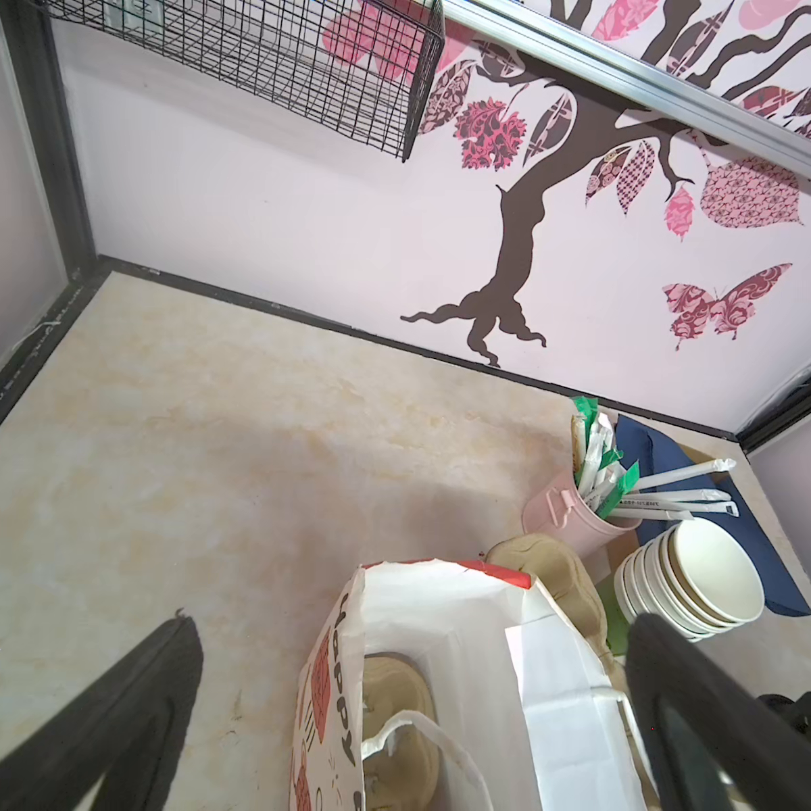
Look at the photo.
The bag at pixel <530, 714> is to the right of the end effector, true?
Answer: Yes
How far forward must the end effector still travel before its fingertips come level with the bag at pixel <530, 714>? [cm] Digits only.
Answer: 8.4
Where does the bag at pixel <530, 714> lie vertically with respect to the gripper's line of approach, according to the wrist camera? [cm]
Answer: down by 17.3
